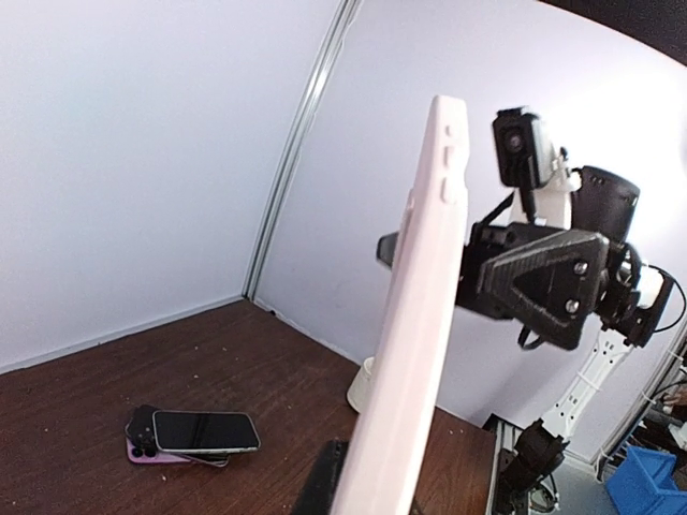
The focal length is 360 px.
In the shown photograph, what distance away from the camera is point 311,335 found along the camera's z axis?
929 millimetres

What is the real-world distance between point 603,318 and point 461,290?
0.15 metres

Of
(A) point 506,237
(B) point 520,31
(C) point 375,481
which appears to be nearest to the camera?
(C) point 375,481

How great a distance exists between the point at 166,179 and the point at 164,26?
274 mm

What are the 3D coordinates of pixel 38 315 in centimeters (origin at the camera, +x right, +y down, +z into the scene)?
(-50.2, 7.6, 42.2)

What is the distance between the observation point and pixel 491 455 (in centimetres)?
62.7

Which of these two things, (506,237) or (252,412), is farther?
(252,412)

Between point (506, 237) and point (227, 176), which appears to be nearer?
point (506, 237)

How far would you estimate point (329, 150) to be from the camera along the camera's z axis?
0.85 meters

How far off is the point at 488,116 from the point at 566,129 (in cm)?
16.9

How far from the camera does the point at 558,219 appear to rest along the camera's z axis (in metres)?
0.23

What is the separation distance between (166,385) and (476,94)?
82.3cm

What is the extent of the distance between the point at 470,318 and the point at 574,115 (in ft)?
1.63

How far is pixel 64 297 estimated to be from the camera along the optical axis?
1.518 ft

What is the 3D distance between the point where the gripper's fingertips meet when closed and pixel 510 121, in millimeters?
214

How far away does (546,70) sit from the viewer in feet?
2.02

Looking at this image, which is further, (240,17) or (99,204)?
(240,17)

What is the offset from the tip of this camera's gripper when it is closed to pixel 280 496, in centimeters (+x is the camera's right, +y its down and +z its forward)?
(-9.8, 25.2, 31.8)

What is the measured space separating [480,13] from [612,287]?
2.335 ft

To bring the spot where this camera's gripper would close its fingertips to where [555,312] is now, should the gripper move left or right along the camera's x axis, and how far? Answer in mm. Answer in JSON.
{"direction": "right", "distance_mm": 108}

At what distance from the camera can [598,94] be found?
579 mm

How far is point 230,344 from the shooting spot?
0.70 meters

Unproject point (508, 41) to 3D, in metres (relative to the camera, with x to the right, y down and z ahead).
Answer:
(0.342, -0.500, 0.639)

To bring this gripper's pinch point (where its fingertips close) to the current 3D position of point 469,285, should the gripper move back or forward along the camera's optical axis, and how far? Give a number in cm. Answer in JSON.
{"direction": "forward", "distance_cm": 16.5}

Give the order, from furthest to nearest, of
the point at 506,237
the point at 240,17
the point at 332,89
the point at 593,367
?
the point at 332,89, the point at 240,17, the point at 593,367, the point at 506,237

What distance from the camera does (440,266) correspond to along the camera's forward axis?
7.7cm

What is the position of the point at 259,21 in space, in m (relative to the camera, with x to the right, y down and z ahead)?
(-0.187, -0.491, 0.590)
